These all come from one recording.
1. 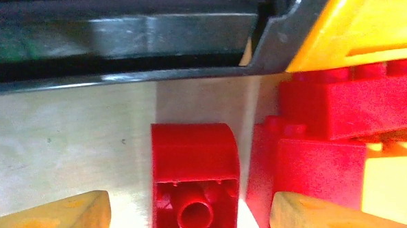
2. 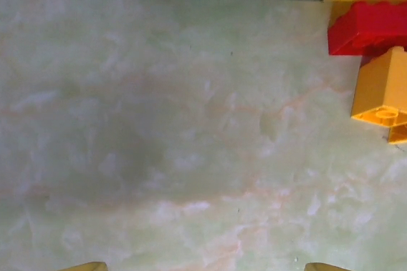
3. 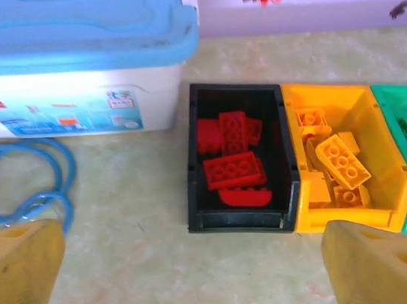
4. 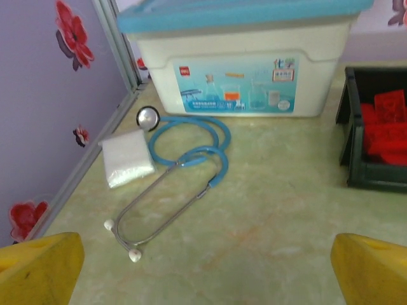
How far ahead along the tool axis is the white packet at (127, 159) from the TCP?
~24 cm
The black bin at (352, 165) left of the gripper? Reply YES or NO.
NO
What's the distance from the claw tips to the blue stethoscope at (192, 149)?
~27 cm
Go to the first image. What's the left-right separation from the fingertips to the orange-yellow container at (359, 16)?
right by 4 cm
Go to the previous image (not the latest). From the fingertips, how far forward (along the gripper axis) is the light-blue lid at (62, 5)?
~27 cm
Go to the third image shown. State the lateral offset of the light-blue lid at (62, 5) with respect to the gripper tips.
left by 14 cm
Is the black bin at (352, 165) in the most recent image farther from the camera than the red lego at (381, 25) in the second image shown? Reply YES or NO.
YES
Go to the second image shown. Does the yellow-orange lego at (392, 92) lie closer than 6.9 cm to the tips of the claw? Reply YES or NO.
NO
